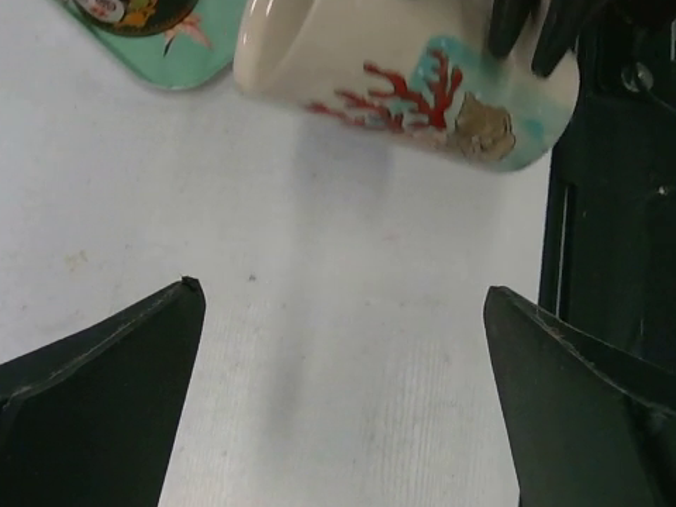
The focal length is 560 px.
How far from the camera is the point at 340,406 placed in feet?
1.31

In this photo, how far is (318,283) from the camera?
16.41 inches

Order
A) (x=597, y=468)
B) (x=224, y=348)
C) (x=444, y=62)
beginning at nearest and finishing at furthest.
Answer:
(x=597, y=468) < (x=444, y=62) < (x=224, y=348)

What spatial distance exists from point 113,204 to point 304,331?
170 millimetres

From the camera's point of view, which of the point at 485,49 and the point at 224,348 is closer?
the point at 485,49

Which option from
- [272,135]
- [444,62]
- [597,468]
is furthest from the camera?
[272,135]

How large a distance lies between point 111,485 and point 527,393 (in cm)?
8.0

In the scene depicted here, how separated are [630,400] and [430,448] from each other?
0.35m

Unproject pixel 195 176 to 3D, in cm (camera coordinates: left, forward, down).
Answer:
(10.9, 42.5, -5.9)

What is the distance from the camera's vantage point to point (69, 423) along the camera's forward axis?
87 millimetres

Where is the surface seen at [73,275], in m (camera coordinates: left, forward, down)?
(0.188, 0.401, 0.015)

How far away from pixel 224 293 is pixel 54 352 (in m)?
0.31

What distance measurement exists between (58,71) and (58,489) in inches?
16.87

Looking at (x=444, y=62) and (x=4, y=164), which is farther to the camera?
(x=4, y=164)

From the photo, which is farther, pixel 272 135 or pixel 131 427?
pixel 272 135

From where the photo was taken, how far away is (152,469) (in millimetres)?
121

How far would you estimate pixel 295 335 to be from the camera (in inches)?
16.03

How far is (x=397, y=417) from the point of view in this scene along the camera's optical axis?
40.2cm

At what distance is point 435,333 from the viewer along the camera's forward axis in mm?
418

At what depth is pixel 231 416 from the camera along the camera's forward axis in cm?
39.1

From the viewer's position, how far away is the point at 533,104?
0.760 ft

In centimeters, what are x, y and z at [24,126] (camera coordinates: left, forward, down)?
(23.7, 42.1, -9.6)

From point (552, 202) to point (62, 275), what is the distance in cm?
38.2
